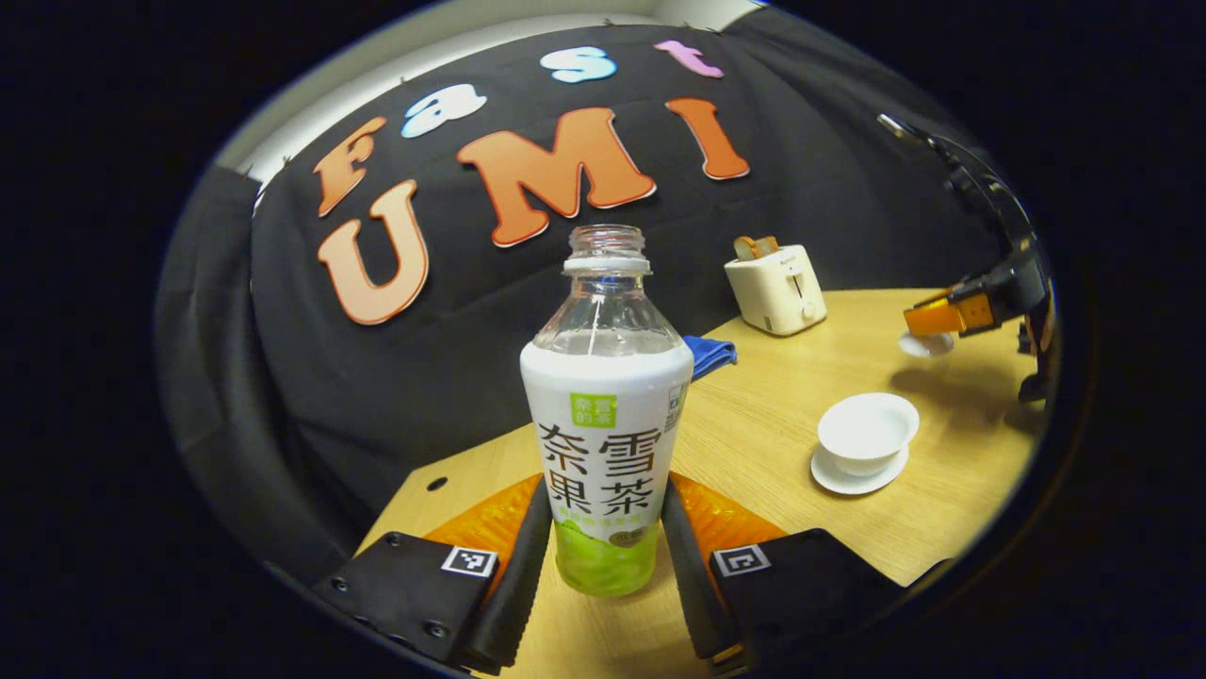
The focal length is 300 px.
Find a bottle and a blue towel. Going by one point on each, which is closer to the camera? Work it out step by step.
Bottle: pixel (605, 361), depth ≈ 8.3 cm
Blue towel: pixel (713, 352), depth ≈ 54.3 cm
Compare the depths: 8.3 < 54.3
Closer: bottle
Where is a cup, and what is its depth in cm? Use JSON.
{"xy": [852, 425], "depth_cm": 17.4}
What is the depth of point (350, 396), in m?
0.552
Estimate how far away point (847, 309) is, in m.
0.472
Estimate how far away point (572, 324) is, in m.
0.092
